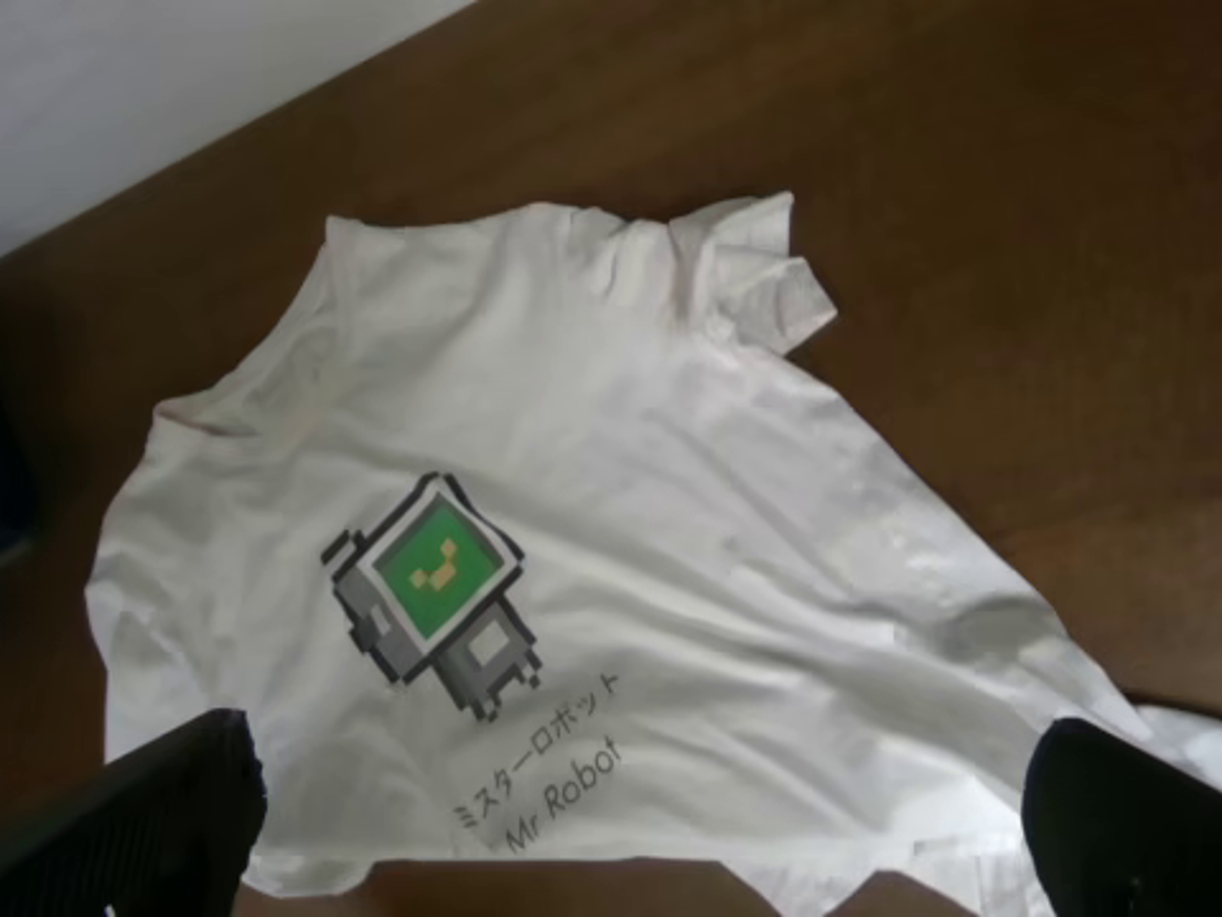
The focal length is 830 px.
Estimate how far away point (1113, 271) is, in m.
0.39
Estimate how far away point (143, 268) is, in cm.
58.1
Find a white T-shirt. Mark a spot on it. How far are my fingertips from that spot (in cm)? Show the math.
Where the fingertips would meet: at (640, 759), depth ≈ 9.5 cm
White T-shirt: at (594, 615), depth ≈ 44.5 cm
Forward = object depth − fingertip depth = 44.5 − 9.5 = 35.0 cm
Right of the fingertips ≈ -2.5 cm
Down from the fingertips ≈ 5.1 cm
Straight-line distance = √(forward² + right² + down²) = √(35.0² + (-2.5)² + 5.1²) = 35.5 cm
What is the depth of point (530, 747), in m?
0.44
